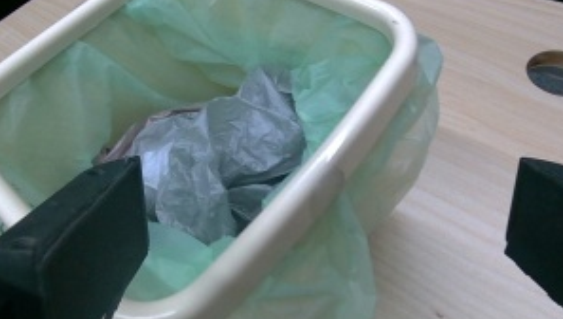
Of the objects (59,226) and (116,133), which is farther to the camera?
(116,133)

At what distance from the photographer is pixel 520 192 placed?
87mm

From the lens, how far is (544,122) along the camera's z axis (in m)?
0.290

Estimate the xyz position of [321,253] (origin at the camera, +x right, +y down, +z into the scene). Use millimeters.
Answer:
(13, 31, 138)

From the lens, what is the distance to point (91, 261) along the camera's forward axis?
0.070 m

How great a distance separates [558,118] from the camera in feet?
0.951

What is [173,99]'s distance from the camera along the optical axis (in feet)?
0.825

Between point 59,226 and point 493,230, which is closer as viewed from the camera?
point 59,226

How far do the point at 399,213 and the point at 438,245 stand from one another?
1.24 inches

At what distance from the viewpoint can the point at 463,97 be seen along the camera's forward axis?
1.030 feet

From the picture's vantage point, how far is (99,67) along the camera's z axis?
216 millimetres

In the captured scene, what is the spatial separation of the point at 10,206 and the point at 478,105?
0.299m

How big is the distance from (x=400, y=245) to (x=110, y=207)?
0.712ft

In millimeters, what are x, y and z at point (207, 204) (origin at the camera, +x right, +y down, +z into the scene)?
(-33, 20, 186)

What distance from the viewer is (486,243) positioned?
0.824ft

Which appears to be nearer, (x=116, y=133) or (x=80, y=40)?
(x=80, y=40)

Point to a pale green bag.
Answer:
(203,23)

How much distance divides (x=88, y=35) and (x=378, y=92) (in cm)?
15.1
